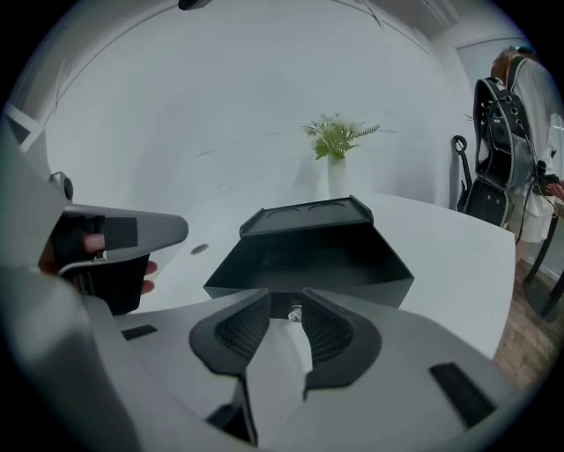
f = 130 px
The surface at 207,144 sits 37.1 cm from the camera.
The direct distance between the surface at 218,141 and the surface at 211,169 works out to 9.6 cm.
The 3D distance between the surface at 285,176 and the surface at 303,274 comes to 36.3 cm.
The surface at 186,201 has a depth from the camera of 41.5 cm.
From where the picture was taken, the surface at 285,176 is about 46.7 cm away.
